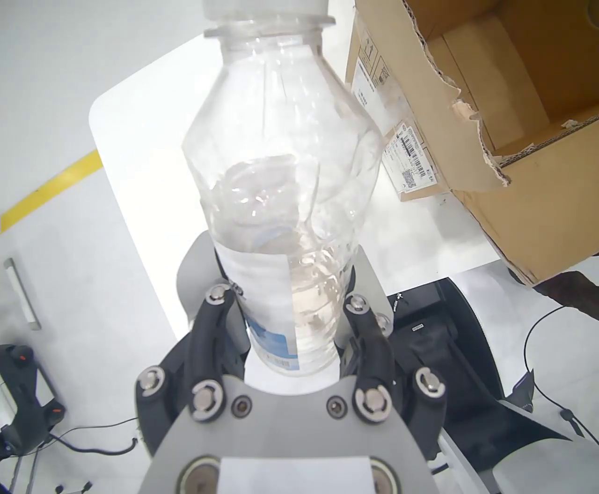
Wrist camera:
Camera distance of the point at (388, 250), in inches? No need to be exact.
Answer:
16 inches
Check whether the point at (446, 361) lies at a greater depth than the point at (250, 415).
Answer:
Yep
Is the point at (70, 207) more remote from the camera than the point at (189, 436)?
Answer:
Yep
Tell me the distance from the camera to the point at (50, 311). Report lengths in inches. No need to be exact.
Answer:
50 inches
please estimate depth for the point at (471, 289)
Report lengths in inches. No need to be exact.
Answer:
27 inches
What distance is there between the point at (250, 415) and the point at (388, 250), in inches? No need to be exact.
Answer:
16 inches
